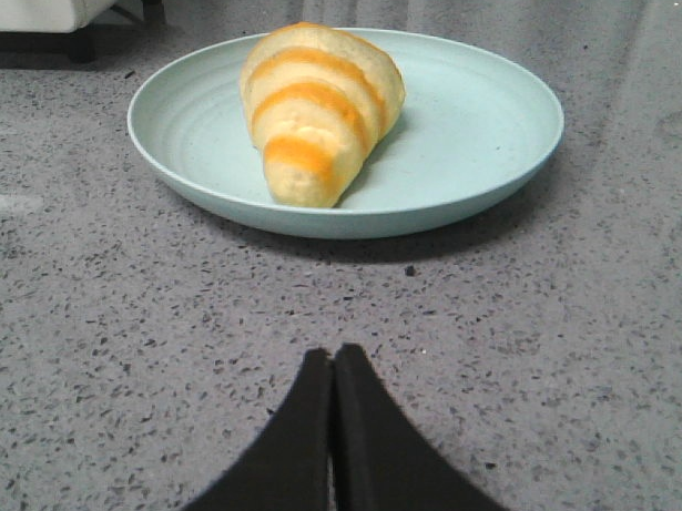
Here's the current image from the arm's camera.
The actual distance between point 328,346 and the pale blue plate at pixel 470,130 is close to 16.1 cm.
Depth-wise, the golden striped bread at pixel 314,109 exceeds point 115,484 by 8.7 cm.
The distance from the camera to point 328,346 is 17.5 cm.
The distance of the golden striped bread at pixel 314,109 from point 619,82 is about 22.4 cm.
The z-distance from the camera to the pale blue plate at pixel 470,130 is 28.3 cm.
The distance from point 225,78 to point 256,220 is 14.9 cm.
